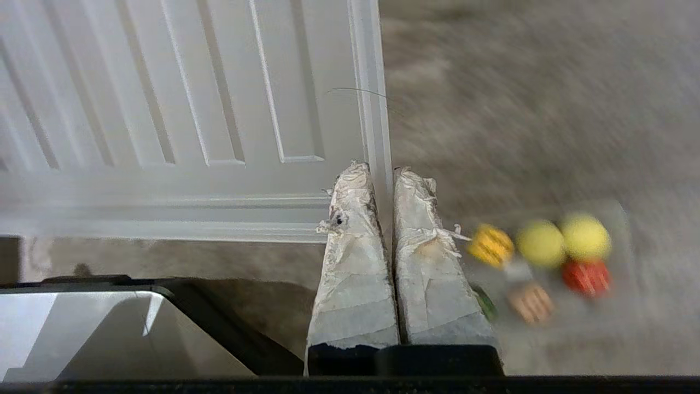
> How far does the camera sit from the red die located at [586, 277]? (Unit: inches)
21.2 inches.
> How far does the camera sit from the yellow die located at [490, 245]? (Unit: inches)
21.5 inches.
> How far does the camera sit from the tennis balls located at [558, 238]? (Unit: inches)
21.3 inches.
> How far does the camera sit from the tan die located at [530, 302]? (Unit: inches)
21.4 inches.
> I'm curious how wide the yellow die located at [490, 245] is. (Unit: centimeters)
6.7 centimeters.
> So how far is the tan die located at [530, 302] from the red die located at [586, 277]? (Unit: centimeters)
9.5 centimeters.
